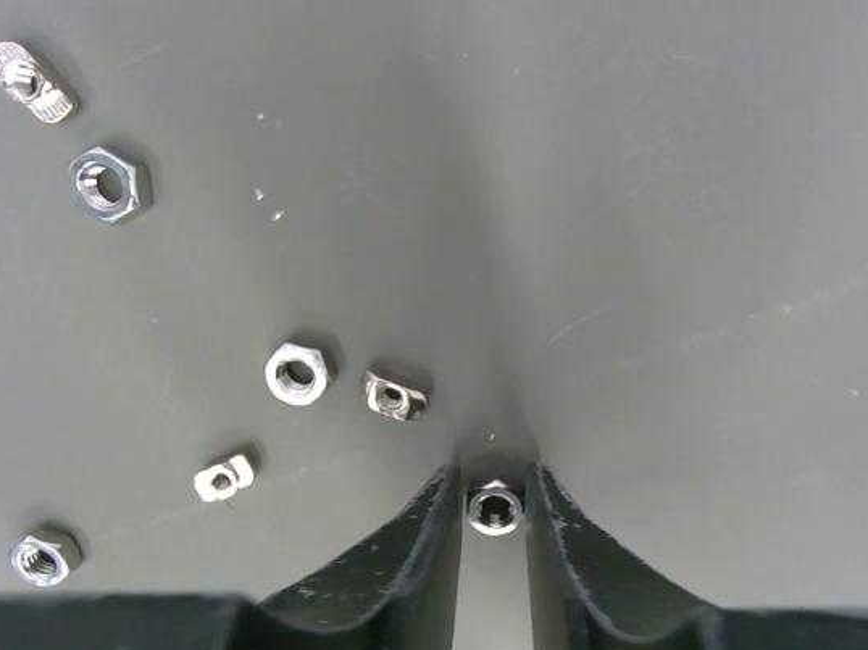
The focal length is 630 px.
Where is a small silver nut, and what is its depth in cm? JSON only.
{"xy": [47, 555], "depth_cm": 15.9}
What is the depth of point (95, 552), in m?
0.160
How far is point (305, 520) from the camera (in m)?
0.155
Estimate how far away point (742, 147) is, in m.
0.125
